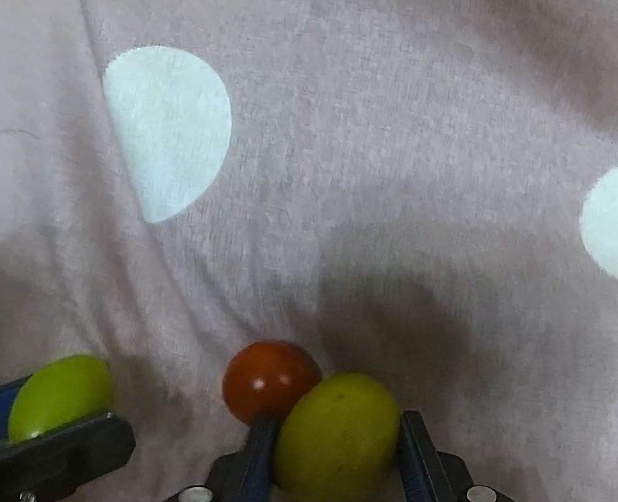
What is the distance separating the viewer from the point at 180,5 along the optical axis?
0.14 meters

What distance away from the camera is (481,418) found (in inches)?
4.03

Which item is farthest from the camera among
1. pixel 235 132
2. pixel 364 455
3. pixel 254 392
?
pixel 235 132

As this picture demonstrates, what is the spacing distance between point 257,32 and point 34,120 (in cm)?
11.9

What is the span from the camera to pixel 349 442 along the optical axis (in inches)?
3.62

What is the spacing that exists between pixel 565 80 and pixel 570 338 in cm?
9.4

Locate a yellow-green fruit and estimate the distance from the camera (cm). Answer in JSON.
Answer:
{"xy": [337, 445], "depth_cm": 9.1}

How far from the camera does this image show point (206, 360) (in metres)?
0.15

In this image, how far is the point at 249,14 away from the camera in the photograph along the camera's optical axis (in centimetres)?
13.7

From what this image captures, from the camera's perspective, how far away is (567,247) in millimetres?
112

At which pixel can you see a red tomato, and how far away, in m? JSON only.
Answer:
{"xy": [272, 381], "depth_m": 0.118}

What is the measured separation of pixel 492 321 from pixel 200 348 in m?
0.11

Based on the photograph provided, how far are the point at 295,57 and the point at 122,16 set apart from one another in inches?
3.27

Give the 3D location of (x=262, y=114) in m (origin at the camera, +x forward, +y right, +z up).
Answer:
(0.139, -0.017, 0.051)

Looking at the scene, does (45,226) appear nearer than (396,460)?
No

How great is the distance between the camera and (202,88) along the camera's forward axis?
13.9cm

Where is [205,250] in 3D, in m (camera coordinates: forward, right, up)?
(0.140, -0.037, 0.001)

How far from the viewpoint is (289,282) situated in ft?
0.43

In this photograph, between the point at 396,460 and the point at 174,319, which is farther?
the point at 174,319
